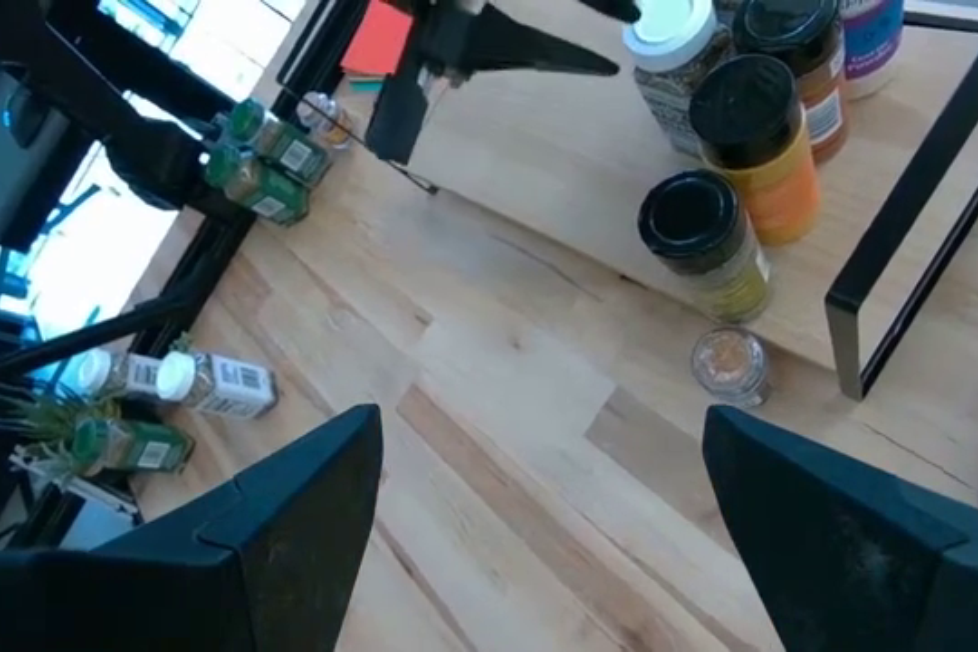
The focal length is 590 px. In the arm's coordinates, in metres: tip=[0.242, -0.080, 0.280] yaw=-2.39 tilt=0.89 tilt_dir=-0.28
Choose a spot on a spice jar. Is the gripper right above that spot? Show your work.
Spice jar: pixel (747, 120)
Going straight down, the gripper lands at: (780, 512)
Offset right in the image ≈ 0.033 m, after correcting for the viewing angle (in raw pixels, the point is left of the landing spot)
Offset up in the image ≈ 0.153 m
Image right, in the arm's axes = (cos(yaw), sin(yaw)) = (cos(-2.39), sin(-2.39)) = (-0.731, -0.683)
Image up, in the arm's axes = (-sin(yaw), cos(yaw)) = (0.683, -0.731)
Move = offset right * image right + offset up * image up = 0.033 * (-0.731, -0.683) + 0.153 * (0.683, -0.731) = (0.080, -0.134) m
Target = tip + move = (0.242, -0.080) + (0.080, -0.134) = (0.322, -0.214) m
Distance to move = sqrt(0.080^2 + (-0.134)^2) = 0.156 m
Lined up (within 0.02 m)? 0.156 >= 0.02, so no
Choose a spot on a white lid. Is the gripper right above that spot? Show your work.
White lid: pixel (671, 35)
Going straight down, the gripper lands at: (780, 512)
Offset right in the image ≈ 0.007 m, after correcting for the viewing angle (in raw pixels, the point is left of the landing spot)
Offset up in the image ≈ 0.219 m
Image right, in the arm's axes = (cos(yaw), sin(yaw)) = (cos(-2.39), sin(-2.39)) = (-0.731, -0.683)
Image up, in the arm's axes = (-sin(yaw), cos(yaw)) = (0.683, -0.731)
Move = offset right * image right + offset up * image up = 0.007 * (-0.731, -0.683) + 0.219 * (0.683, -0.731) = (0.144, -0.165) m
Target = tip + move = (0.242, -0.080) + (0.144, -0.165) = (0.386, -0.245) m
Distance to move = sqrt(0.144^2 + (-0.165)^2) = 0.219 m
Lined up (within 0.02 m)? 0.219 >= 0.02, so no
